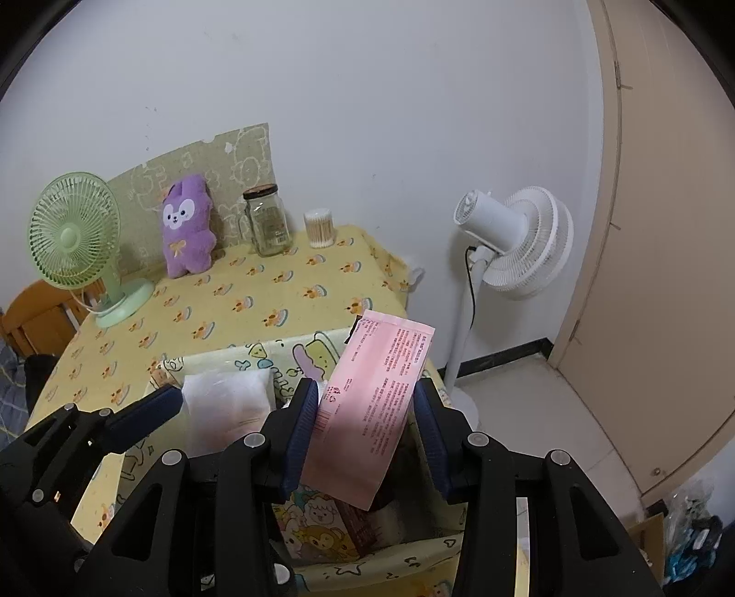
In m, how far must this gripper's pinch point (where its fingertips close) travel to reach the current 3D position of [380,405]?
0.02

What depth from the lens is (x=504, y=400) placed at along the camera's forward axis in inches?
40.46

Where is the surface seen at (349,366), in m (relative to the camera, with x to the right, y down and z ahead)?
(-0.007, 0.023, 0.126)

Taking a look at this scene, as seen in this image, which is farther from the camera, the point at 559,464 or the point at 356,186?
the point at 356,186

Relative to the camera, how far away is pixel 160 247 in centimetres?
57.1

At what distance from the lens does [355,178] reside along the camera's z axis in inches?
23.59

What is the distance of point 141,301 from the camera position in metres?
0.45

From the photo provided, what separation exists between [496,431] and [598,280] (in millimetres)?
692

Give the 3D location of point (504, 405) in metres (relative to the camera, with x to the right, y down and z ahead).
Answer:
(0.562, 0.366, 1.010)

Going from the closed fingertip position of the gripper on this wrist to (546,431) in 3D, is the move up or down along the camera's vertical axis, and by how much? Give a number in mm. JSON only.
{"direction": "down", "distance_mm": 422}

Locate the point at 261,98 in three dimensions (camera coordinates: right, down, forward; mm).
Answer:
(-221, -461, 443)

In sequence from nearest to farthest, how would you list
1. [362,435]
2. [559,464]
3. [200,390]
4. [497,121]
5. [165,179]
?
[559,464], [362,435], [200,390], [165,179], [497,121]

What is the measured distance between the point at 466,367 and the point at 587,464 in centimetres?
68.7

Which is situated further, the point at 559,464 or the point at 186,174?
the point at 186,174

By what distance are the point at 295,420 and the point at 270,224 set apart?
501 millimetres

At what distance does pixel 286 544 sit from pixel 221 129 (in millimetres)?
689

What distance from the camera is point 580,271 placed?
86.2cm

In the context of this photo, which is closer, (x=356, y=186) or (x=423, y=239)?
(x=356, y=186)

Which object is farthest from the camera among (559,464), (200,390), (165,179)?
(165,179)

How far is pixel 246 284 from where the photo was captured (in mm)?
463

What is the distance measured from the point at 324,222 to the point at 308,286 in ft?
0.55

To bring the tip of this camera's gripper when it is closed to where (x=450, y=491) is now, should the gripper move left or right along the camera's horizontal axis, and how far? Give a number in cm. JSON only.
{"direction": "right", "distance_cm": 2.2}

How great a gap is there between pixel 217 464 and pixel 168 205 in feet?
2.05

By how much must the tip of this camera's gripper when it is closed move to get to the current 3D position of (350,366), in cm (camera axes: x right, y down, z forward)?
(-0.8, -1.3, -0.3)

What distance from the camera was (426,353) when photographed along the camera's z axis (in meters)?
0.13

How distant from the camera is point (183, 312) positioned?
410mm

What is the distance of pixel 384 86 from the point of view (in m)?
0.48
